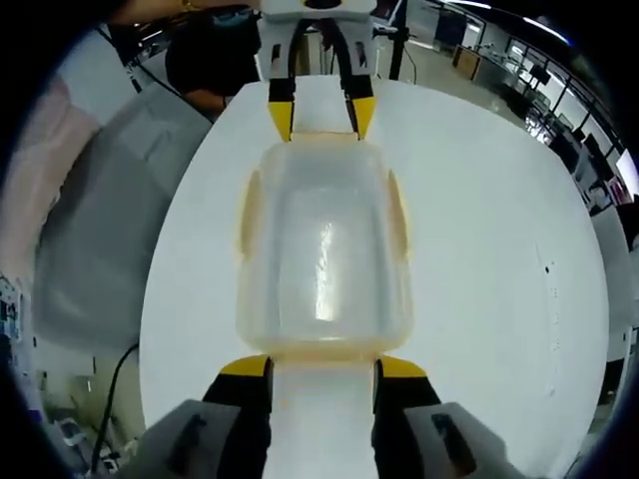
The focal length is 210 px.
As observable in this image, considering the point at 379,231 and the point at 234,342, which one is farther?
the point at 379,231

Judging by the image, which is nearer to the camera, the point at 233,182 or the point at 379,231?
the point at 379,231

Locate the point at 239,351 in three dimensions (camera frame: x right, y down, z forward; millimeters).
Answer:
(-78, 91, 174)

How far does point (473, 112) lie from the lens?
0.332 m

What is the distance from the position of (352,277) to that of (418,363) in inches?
4.19

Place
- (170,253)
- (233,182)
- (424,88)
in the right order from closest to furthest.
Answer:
(170,253)
(233,182)
(424,88)

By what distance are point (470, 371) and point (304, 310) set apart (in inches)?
7.45

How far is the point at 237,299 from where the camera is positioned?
19.2cm

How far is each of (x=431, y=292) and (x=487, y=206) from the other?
6.68 inches

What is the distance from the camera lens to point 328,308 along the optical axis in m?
0.184

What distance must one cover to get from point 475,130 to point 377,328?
0.449 meters

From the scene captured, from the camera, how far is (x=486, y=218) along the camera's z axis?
216mm

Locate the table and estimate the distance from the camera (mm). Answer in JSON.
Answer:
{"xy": [480, 249], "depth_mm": 201}

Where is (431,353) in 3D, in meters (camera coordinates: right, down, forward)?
(0.106, 0.094, 0.166)

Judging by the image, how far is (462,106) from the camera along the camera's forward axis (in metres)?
0.338

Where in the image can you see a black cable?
(107, 408)

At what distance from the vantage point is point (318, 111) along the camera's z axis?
0.301m

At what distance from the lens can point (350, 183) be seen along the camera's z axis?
0.230 meters

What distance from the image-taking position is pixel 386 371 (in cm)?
9.2
